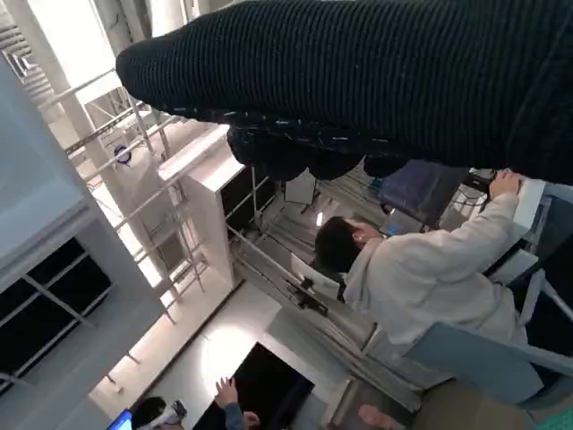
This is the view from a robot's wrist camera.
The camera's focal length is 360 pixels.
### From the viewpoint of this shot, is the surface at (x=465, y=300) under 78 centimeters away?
No.

